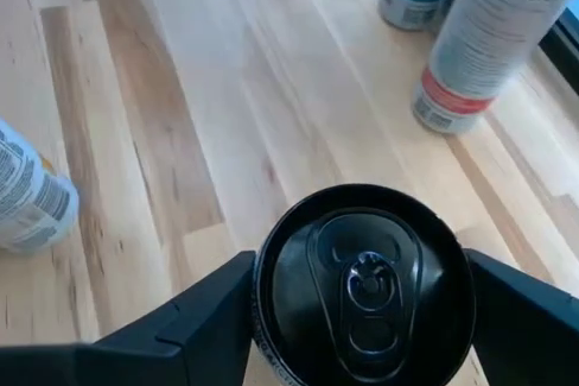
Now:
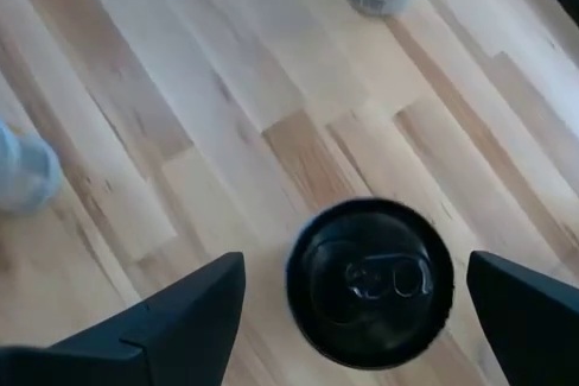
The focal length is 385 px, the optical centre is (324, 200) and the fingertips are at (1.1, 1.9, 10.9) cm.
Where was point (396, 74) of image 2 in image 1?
[452, 193]
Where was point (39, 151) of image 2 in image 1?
[62, 189]
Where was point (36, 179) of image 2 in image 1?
[46, 218]
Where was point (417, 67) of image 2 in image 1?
[475, 190]
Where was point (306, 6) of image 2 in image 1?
[370, 109]
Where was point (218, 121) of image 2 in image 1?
[256, 202]
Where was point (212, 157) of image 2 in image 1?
[241, 238]
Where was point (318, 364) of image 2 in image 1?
out of view
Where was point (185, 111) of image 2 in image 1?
[225, 184]
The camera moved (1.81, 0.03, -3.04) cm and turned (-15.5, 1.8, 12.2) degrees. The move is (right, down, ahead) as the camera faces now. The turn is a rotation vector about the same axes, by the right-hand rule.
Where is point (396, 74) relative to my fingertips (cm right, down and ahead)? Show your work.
Same point in image 1: (452, 193)
Lens distortion: small
With the camera's turn undone = (452, 193) rotated by (15.5, -1.8, -12.2) degrees = (429, 60)
Disparity in x = 429 - 396 = 33 px
Pixels from centre = 429 - 324 = 105 px
Depth = (focal length * move right - pixels from centre * move ahead) / disparity = (385 * 1.81 - 105 * (-3.04)) / 33 = (696.85 - (-319.2)) / 33 = 1016.05 / 33 = 30.8 cm
Right of the camera = (x - centre x) * depth / focal length = (396 - 324) * 30.8 / 385 = 5.8 cm
Down from the camera = (y - centre y) * depth / focal length = (74 - 200) * 30.8 / 385 = -10.1 cm
From the fingertips = (right, down, depth) - fingertips = (5.8, -10.1, 30.8) - (1.1, 1.9, 10.9) = (4.7, -12.0, 19.9) cm
Between the fingers? no
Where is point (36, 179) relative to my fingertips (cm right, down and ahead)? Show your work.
Same point in image 1: (46, 218)
Lens distortion: small, but there's too little parallax to triangulate reliably
Depth by eye ~ 24.4 cm
Right of the camera ~ -18.6 cm
Down from the camera ~ -1.3 cm
From the fingertips = (right, down, depth) - fingertips = (-18.6, -1.3, 24.4) - (1.1, 1.9, 10.9) = (-19.7, -3.2, 13.5) cm
Between the fingers? no
